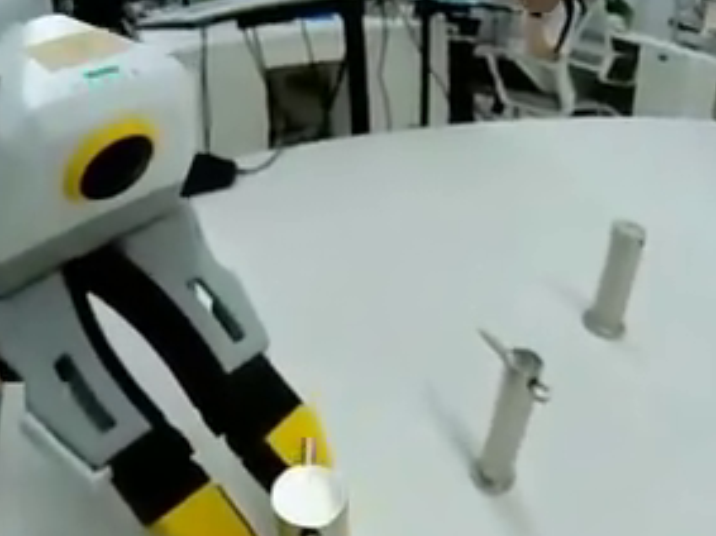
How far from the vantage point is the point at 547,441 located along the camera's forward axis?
0.219 m

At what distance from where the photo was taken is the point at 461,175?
19.49 inches

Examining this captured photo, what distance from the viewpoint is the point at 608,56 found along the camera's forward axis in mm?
3154

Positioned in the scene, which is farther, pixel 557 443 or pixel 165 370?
pixel 165 370

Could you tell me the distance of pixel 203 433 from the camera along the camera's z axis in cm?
22.4

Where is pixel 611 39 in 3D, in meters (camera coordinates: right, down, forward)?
(1.708, -1.600, 3.104)

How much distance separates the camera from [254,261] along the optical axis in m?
0.358

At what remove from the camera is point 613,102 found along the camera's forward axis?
10.656 feet

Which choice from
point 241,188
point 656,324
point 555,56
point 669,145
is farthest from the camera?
point 555,56

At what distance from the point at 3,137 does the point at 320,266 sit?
257 millimetres

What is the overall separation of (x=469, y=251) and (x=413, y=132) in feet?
0.958

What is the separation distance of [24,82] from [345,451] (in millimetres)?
183

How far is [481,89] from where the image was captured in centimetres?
235.6

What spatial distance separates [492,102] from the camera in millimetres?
2350

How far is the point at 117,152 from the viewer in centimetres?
11.9

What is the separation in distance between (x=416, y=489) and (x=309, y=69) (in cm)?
205.6

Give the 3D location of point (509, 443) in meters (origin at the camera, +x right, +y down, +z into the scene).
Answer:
(0.057, 0.062, 0.185)

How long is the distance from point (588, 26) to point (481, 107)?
1.544 meters

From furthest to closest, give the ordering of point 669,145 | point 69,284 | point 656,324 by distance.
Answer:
point 669,145 → point 656,324 → point 69,284

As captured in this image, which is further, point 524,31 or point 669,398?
point 524,31

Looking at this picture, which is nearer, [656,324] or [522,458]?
[522,458]

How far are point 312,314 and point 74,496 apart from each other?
0.163 meters

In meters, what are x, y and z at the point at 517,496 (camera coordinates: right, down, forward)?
(0.066, 0.088, 0.194)
